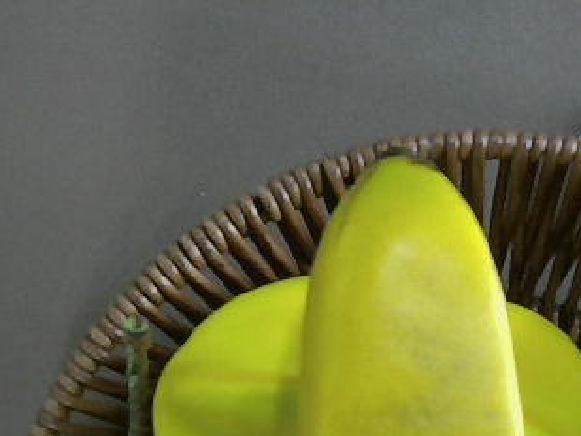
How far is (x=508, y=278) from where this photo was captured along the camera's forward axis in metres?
0.23

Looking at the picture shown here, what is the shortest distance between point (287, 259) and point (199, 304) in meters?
0.02

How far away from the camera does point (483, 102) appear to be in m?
0.25

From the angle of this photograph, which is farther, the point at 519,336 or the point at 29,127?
the point at 29,127

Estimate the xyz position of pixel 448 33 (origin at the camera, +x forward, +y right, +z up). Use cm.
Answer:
(25.1, 4.4, 5.2)

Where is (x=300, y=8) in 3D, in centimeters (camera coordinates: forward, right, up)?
(25.5, 0.3, 5.9)

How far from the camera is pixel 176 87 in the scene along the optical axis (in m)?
0.25

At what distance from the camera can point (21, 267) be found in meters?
0.25

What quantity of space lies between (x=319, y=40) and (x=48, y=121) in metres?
0.08

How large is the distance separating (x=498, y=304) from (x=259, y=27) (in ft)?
0.45

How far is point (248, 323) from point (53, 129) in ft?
0.33

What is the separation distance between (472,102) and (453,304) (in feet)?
0.39

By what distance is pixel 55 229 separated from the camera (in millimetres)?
250

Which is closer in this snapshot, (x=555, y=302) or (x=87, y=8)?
(x=555, y=302)

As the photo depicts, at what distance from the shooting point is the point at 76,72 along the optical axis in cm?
25.6

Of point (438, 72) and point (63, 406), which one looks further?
point (438, 72)

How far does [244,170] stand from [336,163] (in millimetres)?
53

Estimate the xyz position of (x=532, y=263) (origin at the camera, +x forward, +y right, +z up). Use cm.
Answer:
(22.1, 6.2, -1.2)

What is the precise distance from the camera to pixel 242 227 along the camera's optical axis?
20.2cm

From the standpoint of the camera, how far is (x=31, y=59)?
25.7 centimetres

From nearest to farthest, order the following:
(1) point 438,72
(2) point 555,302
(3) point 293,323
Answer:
(3) point 293,323
(2) point 555,302
(1) point 438,72

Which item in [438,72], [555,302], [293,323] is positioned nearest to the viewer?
[293,323]

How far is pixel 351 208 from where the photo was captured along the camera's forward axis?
0.16 m
